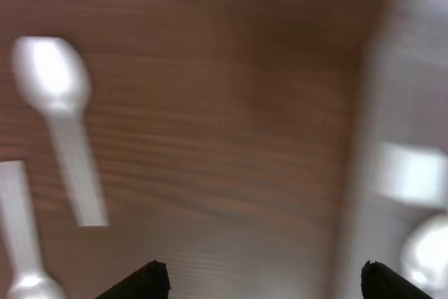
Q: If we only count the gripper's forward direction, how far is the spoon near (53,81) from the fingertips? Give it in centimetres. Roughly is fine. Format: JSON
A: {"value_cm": 21}
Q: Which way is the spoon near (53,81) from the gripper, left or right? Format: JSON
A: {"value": "left"}
